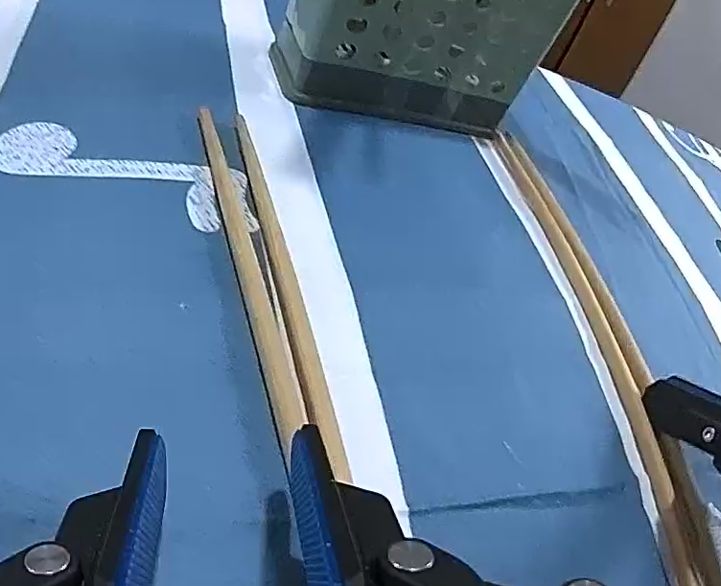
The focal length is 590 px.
So how far is the spot at <685, 236> from the spot at <144, 367> (millimeters)?
about 360 mm
The spot at <556, 399> further away than the spot at <517, 519>? Return a boolean.
true
Depth reading at the spot at <685, 236> (millimeters)?
about 364 mm
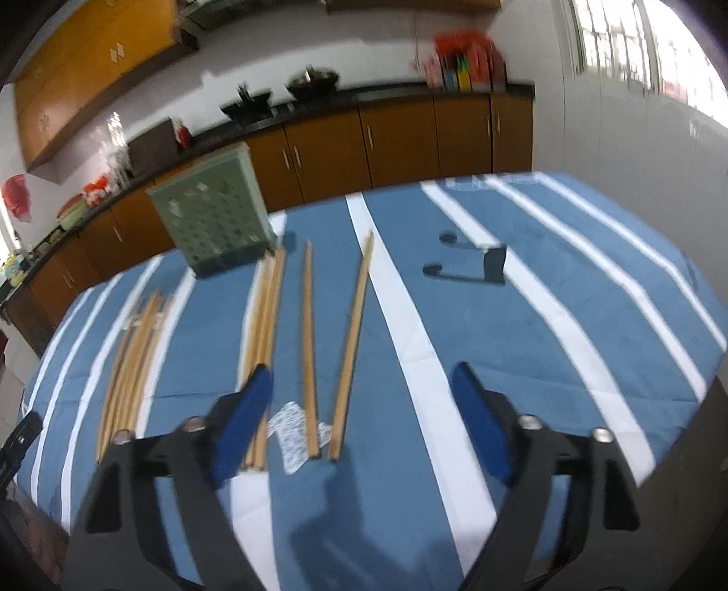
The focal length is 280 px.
So how far is the spot at <278, 105> from the spot at <447, 282> (millimeters)?
about 1854 mm
The spot at <374, 351> further away than the spot at <235, 168>? Return a boolean.
false
Depth reading at the spot at <275, 298> (millimeters)?
about 275 mm
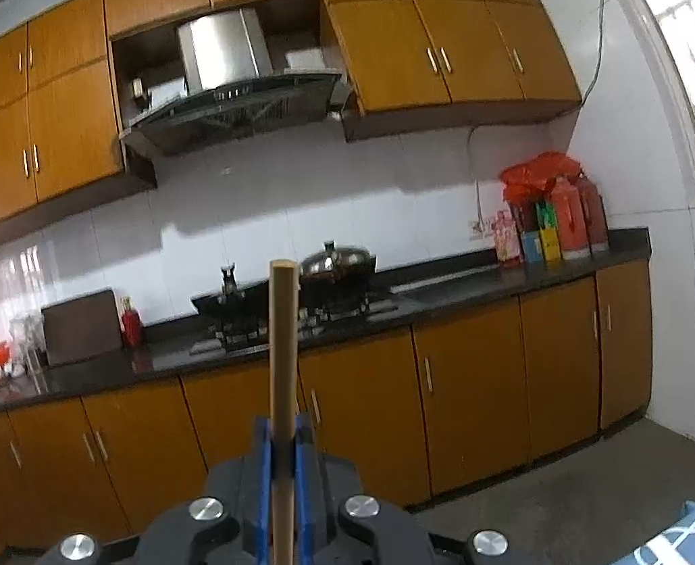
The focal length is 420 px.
So how far is the spot at <65, 14> from the spot at <469, 166> (millimeters)?
about 2013 mm
The spot at <173, 39> further away than the spot at <319, 554>? Return a boolean.
true
Depth reading at the spot at <94, 561> (millimeters)?
about 53 mm
